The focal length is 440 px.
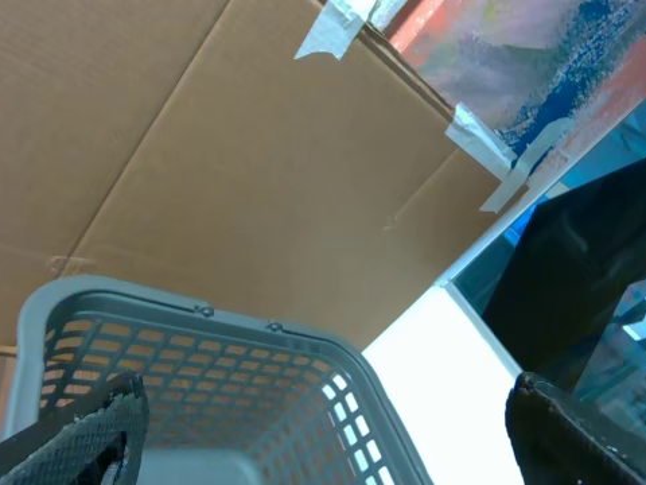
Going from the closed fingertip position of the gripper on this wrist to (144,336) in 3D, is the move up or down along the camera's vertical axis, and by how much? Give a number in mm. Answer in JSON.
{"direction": "down", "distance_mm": 62}

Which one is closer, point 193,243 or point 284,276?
point 193,243

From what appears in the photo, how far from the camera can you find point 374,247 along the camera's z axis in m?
0.707

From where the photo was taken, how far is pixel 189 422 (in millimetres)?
555

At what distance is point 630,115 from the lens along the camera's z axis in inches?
29.27

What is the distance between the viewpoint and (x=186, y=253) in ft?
1.870

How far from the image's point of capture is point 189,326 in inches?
18.09

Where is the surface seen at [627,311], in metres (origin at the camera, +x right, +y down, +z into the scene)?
(0.467, 0.106, 0.661)

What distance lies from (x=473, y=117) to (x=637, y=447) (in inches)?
23.91

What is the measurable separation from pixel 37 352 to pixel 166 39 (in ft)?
0.938

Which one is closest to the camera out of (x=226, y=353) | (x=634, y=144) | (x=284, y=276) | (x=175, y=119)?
(x=175, y=119)

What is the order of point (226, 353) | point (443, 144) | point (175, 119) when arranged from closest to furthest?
point (175, 119) < point (226, 353) < point (443, 144)

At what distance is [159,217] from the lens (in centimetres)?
51.9

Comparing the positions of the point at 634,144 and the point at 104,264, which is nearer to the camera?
the point at 104,264

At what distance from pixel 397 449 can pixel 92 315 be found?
375 mm

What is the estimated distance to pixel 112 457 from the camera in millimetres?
86

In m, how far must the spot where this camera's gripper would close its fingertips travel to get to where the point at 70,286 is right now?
0.349

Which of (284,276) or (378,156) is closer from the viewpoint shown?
(378,156)

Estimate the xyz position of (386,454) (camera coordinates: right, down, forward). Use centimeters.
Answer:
(7.8, 25.8, 53.0)

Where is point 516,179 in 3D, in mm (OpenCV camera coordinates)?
(327, -106, 736)

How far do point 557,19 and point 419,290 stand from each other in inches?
19.37

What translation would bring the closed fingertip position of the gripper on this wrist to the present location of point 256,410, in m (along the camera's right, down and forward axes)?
(-0.092, 0.199, 0.510)

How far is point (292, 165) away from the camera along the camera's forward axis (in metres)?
0.543

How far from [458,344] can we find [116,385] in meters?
0.793

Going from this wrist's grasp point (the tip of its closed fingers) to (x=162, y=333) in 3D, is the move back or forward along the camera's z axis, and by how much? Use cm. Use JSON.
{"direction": "forward", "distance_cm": 35.4}

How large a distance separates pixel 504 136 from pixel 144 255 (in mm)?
541

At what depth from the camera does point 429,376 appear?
82.2 cm
